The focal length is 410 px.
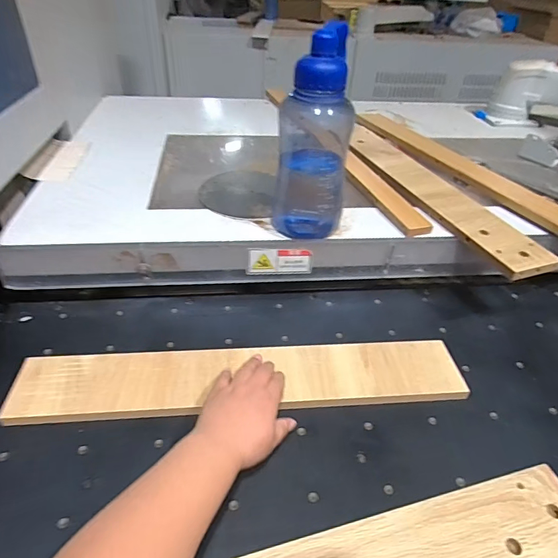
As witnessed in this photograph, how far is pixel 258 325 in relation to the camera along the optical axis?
614 mm

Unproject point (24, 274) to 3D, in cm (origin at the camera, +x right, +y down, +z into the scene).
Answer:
(-35.9, -0.7, 57.5)

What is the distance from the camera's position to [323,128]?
20.80 inches

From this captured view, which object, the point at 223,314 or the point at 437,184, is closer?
the point at 223,314

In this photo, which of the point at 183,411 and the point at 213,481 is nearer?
the point at 213,481

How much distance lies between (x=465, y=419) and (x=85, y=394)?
0.465 m

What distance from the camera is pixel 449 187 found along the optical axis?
2.371 feet

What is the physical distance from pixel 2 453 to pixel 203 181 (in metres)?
0.501

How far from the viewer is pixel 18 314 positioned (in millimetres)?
610

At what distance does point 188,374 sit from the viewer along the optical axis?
0.516 meters

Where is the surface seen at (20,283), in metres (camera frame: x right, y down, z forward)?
(-0.370, 0.007, 0.585)

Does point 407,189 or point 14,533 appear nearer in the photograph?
point 14,533

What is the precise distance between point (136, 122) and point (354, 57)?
172.6cm

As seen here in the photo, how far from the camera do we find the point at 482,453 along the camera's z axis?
473 millimetres

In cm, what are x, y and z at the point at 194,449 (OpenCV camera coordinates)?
(-7.4, 14.9, 35.7)

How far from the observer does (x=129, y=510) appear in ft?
0.965

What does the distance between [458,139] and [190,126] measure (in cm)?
63.7

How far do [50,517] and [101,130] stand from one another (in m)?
0.763

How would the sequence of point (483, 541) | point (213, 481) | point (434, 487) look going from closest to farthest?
point (213, 481) → point (483, 541) → point (434, 487)

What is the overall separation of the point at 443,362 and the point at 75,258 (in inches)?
20.86

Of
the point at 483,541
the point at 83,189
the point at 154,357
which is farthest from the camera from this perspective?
the point at 83,189

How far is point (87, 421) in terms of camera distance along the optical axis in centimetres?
47.2

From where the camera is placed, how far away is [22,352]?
0.559 metres
